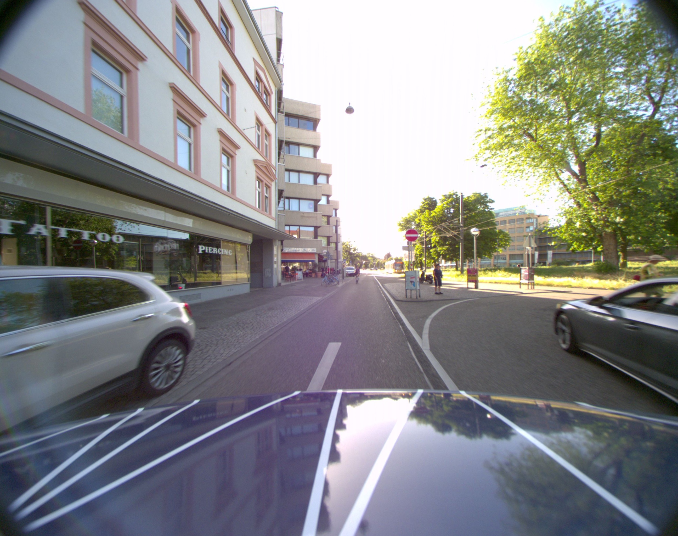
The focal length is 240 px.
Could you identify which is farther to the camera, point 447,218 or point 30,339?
point 447,218

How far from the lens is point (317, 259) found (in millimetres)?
34972

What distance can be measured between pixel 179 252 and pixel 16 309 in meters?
8.26

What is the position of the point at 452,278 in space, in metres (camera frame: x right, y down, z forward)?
(12.84, 0.95, 27.36)

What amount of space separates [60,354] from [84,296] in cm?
61

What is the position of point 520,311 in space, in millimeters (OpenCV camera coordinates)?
(6125, 1378, 8110)

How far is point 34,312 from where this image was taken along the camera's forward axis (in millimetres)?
1954

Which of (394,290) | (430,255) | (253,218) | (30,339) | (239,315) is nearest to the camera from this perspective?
(30,339)

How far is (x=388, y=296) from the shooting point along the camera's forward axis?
1307 cm

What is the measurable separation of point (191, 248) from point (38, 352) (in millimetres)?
11875

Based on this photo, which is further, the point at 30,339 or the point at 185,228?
the point at 185,228

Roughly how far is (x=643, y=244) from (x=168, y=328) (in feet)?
97.7

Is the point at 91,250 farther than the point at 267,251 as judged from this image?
No

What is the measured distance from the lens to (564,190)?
20.0 metres

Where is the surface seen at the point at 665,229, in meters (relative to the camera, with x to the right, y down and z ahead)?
(29.56, -3.74, 21.65)

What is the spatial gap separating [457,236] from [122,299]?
1636 inches

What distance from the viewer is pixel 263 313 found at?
8697mm

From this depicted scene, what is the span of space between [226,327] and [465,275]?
30.8 m

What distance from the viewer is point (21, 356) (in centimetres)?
180

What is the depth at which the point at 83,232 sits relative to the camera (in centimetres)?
995

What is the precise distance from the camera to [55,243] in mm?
5263

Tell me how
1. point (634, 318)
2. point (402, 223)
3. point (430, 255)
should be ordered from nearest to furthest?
1. point (634, 318)
2. point (430, 255)
3. point (402, 223)

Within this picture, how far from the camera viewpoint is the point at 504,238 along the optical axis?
44.6m
